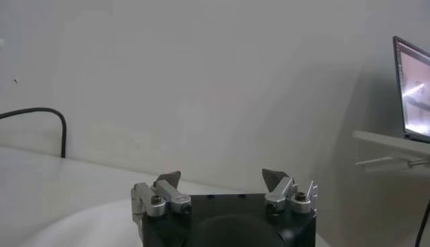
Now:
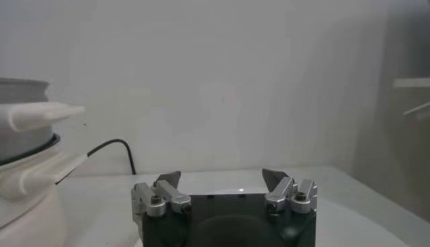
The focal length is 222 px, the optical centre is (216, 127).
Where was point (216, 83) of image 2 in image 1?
[187, 82]
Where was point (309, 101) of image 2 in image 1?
[275, 128]
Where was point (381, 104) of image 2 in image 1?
[337, 149]
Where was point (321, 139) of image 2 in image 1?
[277, 169]
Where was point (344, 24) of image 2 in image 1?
[323, 64]
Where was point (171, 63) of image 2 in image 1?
[145, 45]
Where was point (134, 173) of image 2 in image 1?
[63, 156]
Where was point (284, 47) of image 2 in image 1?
[265, 68]
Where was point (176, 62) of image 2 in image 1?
[150, 46]
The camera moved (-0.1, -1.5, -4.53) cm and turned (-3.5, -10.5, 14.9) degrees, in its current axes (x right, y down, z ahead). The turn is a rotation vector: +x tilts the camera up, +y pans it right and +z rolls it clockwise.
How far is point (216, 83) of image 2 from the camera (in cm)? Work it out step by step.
Same point in image 1: (187, 82)
Lens distortion: small
With the camera's turn undone = (187, 82) rotated by (3.5, 10.5, -14.9) degrees = (215, 72)
Parallax in y = 72 - 83 = -11 px
Pixels from centre = 72 - 127 = -55 px
Depth = (focal length · move down - pixels from centre · move ahead) / parallax = (222 · (-1.5) - (-55) · (-4.53)) / (-11) = (-333 - 249.15) / (-11) = -582.15 / (-11) = 52.9 cm
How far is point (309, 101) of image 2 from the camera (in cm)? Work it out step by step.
Same point in image 1: (275, 128)
Lens distortion: small
With the camera's turn undone = (275, 128) rotated by (3.5, 10.5, -14.9) degrees = (317, 92)
Parallax in y = 92 - 101 = -9 px, too small to triangulate
Depth ≈ 55.3 cm
